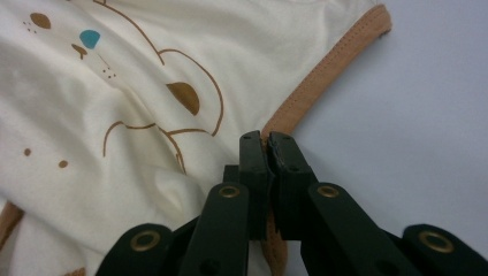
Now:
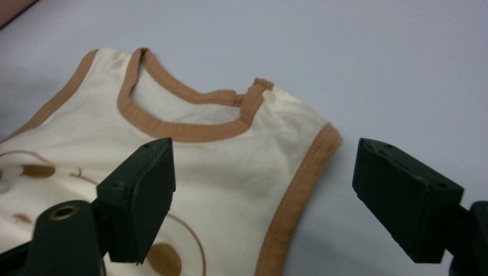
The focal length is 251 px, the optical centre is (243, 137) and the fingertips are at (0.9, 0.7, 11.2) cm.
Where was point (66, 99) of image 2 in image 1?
out of view
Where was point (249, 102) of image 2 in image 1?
out of view
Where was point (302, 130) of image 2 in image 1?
[352, 6]
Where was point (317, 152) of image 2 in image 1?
[363, 28]
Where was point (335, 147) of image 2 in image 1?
[384, 28]
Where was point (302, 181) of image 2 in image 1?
[338, 55]
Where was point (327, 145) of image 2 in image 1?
[376, 23]
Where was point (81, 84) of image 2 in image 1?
out of view
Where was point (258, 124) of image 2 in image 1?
out of view
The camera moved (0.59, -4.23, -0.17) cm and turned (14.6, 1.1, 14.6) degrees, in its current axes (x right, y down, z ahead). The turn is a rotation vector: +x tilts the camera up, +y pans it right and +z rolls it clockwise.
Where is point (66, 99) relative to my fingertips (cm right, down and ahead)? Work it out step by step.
In image 1: out of view, so can't triangulate
Depth: about 19.9 cm
Right of the camera: about -14.2 cm
Down from the camera: about -3.1 cm
Offset = (right, down, depth) - fingertips = (-14.2, -3.1, 19.9) - (0.9, 0.7, 11.2) = (-15.1, -3.8, 8.7) cm
Between the fingers? no
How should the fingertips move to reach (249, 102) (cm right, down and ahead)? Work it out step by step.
In image 1: out of view, so can't triangulate
Depth: about 16.8 cm
Right of the camera = (x - centre x) * depth / focal length = (249 - 243) * 16.8 / 251 = 0.4 cm
Down from the camera = (y - centre y) * depth / focal length = (102 - 137) * 16.8 / 251 = -2.3 cm
Offset = (right, down, depth) - fingertips = (0.4, -2.3, 16.8) - (0.9, 0.7, 11.2) = (-0.5, -3.0, 5.6) cm
Between the fingers? no
